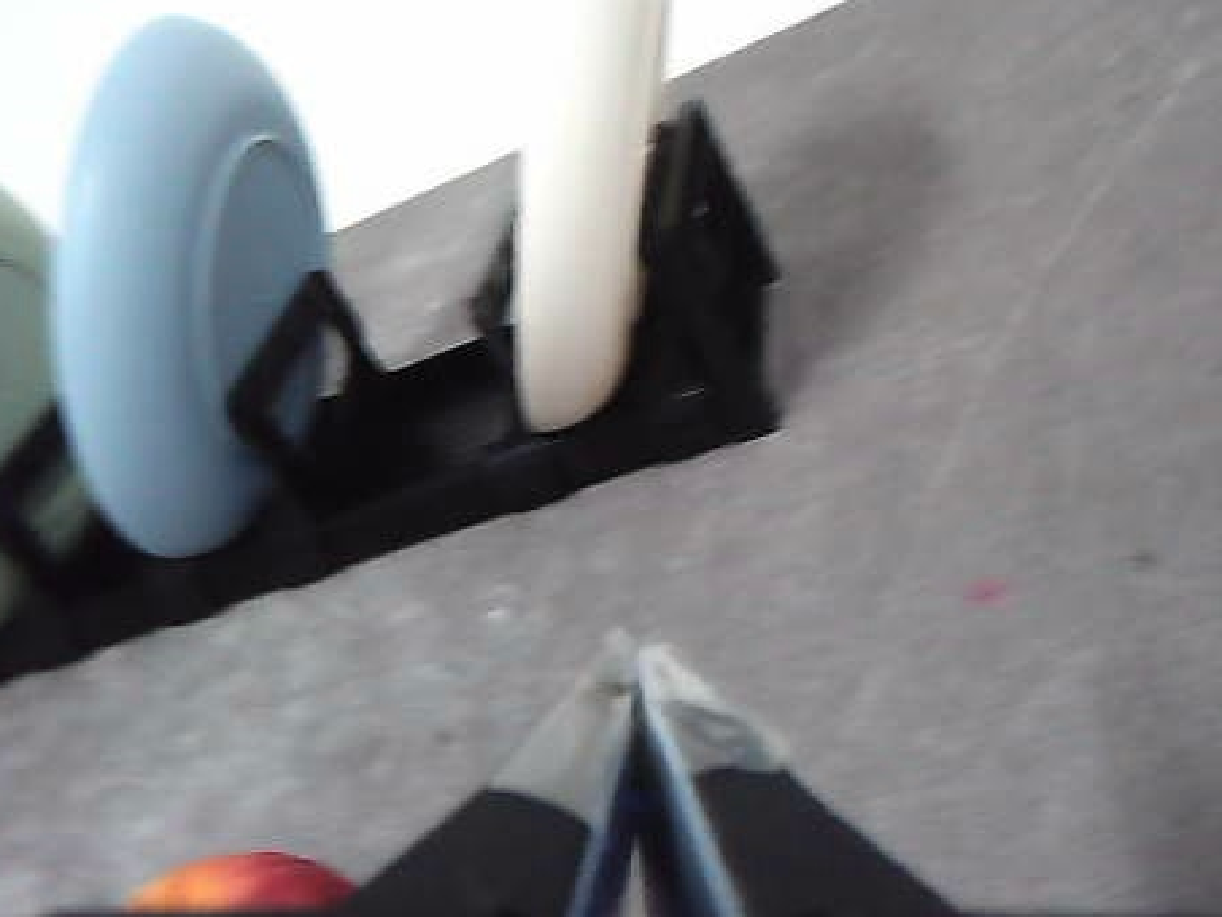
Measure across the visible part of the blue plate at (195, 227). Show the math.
Physical size ≈ 16.6 cm
Edges: (120, 528), (240, 47)
Size in the image = √((240 - 120)² + (528 - 47)²) = 496 px
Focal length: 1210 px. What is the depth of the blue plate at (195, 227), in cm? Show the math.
Distance from the camera = focal length · physical size / size in the image = 1210 · 16.6 / 496 = 40.5 cm
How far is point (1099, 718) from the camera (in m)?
0.26
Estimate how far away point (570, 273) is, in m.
0.34
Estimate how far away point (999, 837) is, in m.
0.25
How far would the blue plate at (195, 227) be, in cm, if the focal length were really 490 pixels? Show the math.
Distance from the camera = focal length · physical size / size in the image = 490 · 16.6 / 496 = 16.4 cm
